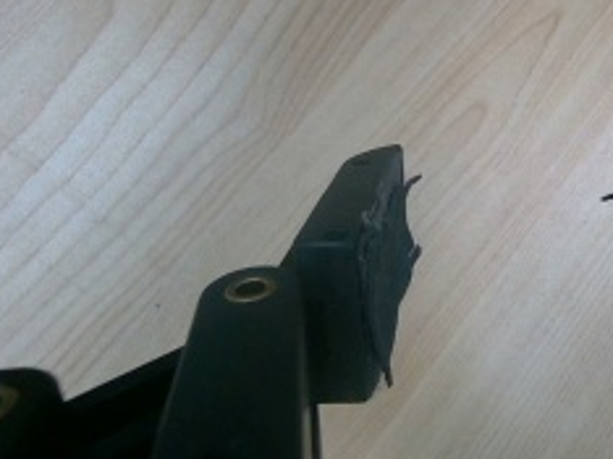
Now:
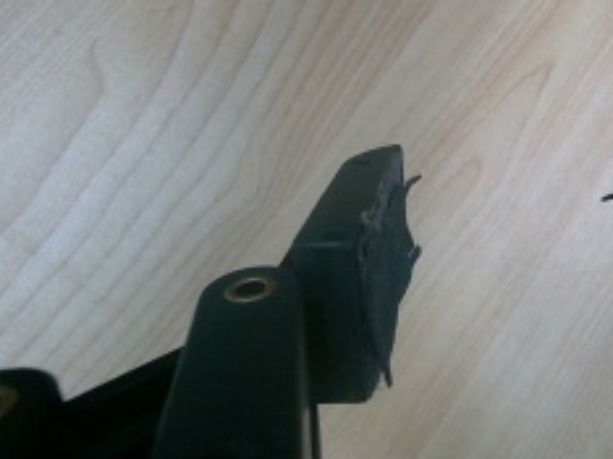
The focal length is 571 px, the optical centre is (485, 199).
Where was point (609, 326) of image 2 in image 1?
[607, 277]
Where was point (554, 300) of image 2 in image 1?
[552, 248]
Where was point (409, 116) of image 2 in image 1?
[417, 57]
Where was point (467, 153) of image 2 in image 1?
[472, 96]
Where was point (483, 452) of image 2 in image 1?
[475, 395]
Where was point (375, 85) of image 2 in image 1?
[384, 24]
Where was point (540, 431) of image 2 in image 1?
[534, 378]
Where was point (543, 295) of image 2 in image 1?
[542, 242]
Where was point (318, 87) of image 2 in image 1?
[326, 23]
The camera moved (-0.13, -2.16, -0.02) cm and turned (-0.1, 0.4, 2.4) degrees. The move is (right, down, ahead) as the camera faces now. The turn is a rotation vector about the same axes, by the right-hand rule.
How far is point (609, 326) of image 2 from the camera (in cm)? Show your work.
Same point in image 1: (607, 277)
Lens distortion: small
Corrected for the turn = (607, 277) rotated by (0.1, -0.4, -2.4) degrees = (606, 271)
Shift in y = 271 - 326 = -55 px
Pixels from centre = 271 - 199 = 72 px
Depth = (focal length * move down - pixels from centre * move ahead) / shift = (571 * (-2.16) - 72 * (-0.02)) / (-55) = (-1233.36 - (-1.44)) / (-55) = -1231.92 / (-55) = 22.4 cm
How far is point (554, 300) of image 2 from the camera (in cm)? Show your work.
Same point in image 1: (552, 248)
Lens distortion: small
Corrected for the turn = (552, 248) rotated by (0.1, -0.4, -2.4) degrees = (550, 244)
Shift in y = 244 - 300 = -56 px
Pixels from centre = 244 - 199 = 45 px
Depth = (focal length * move down - pixels from centre * move ahead) / shift = (571 * (-2.16) - 45 * (-0.02)) / (-56) = (-1233.36 - (-0.9)) / (-56) = -1232.46 / (-56) = 22.0 cm
